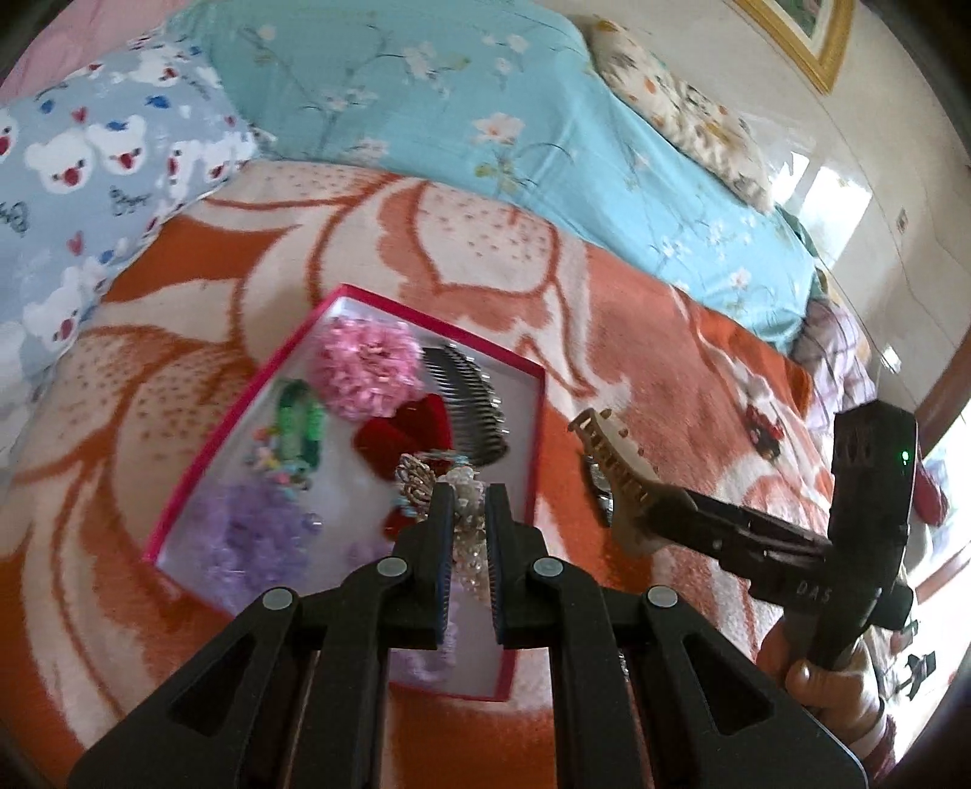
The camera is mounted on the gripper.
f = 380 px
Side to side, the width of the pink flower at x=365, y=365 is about 9 cm.
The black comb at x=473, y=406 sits 29 cm from the camera.
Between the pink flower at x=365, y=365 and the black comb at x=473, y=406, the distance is 9 cm.
